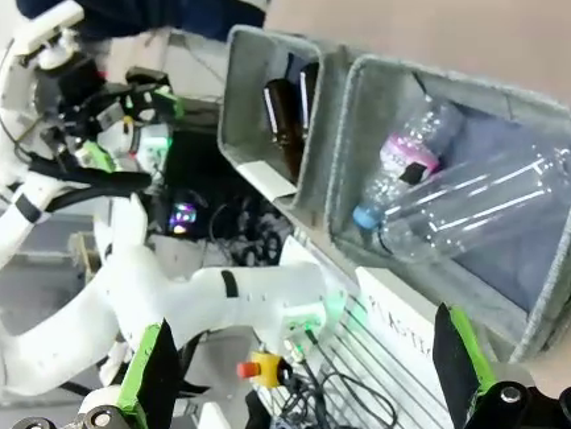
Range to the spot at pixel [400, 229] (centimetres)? 55.8 cm.
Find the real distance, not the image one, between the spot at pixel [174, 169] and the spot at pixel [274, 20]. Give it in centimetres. roughly 107.6 cm
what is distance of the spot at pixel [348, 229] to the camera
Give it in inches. Approximately 22.2 in.
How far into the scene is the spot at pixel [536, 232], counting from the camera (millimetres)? About 406 mm from the camera.
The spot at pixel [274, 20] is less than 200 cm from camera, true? yes
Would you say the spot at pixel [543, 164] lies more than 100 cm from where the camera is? no
